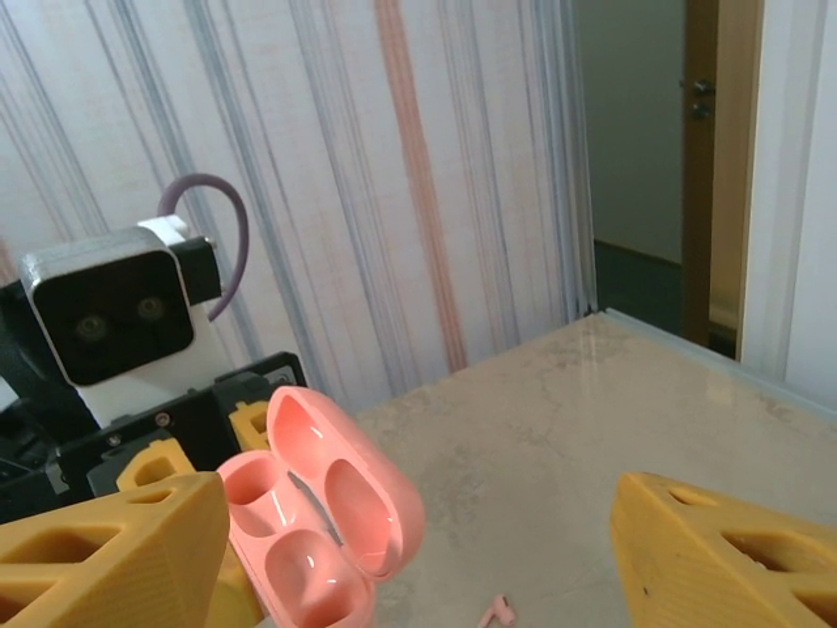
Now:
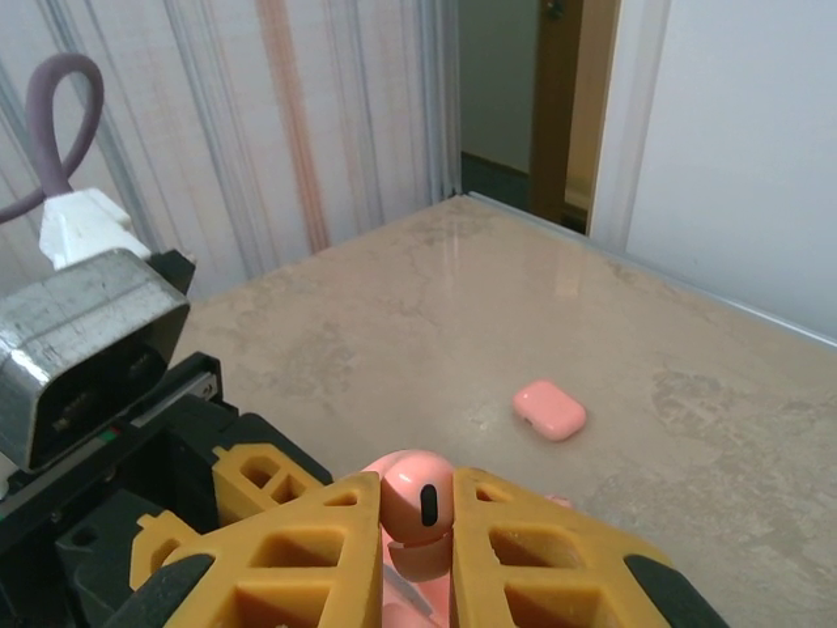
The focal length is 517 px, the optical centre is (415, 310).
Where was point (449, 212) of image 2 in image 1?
[583, 333]
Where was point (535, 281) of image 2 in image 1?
[673, 414]
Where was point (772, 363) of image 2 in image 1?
out of view
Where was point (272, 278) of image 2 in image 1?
[412, 397]
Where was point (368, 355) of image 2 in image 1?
[495, 484]
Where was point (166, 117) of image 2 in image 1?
[331, 262]
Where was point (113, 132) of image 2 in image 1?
[290, 278]
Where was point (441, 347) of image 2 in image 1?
[569, 482]
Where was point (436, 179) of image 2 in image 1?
[571, 298]
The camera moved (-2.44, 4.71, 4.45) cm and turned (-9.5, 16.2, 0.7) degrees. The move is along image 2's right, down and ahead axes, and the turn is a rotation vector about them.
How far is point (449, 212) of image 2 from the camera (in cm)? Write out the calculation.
Match in image 1: (583, 333)
Lens distortion: small
Without the rotation = (583, 333) rotated by (9.5, -16.2, -0.7) degrees = (431, 246)
Shift in y = 246 - 212 = 34 px
Pixels from centre = 246 - 310 = -64 px
Depth = (focal length · move down - pixels from centre · move ahead) / shift = (517 · 4.71 - (-64) · 4.45) / 34 = (2435.07 - (-284.8)) / 34 = 2719.87 / 34 = 80.0 cm
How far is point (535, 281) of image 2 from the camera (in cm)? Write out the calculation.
Match in image 1: (673, 414)
Lens distortion: small
Without the rotation = (673, 414) rotated by (9.5, -16.2, -0.7) degrees = (507, 319)
Shift in y = 319 - 281 = 38 px
Pixels from centre = 319 - 310 = 9 px
Depth = (focal length · move down - pixels from centre · move ahead) / shift = (517 · 4.71 - 9 · 4.45) / 38 = (2435.07 - 40.05) / 38 = 2395.02 / 38 = 63.0 cm
